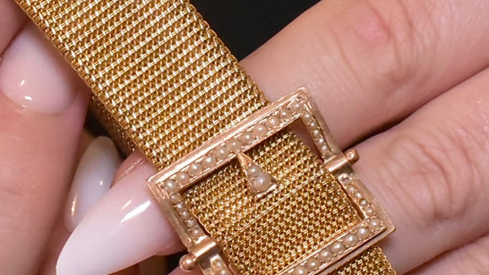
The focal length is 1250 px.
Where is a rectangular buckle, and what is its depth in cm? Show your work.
Location: (260, 186)
Opposite edges: (177, 234), (357, 177)
Apparent size = √((357 − 177)² + (234 − 177)²) = 189 px
Physical size ≈ 2.6 cm
Distance = focal length × physical size ÷ apparent size = 1250 × 2.6 ÷ 189 = 17.2 cm
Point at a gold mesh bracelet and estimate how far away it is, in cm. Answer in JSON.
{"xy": [251, 194], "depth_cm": 17.2}
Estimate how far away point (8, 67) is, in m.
0.19
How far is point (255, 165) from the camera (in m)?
0.17
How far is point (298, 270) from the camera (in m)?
0.17
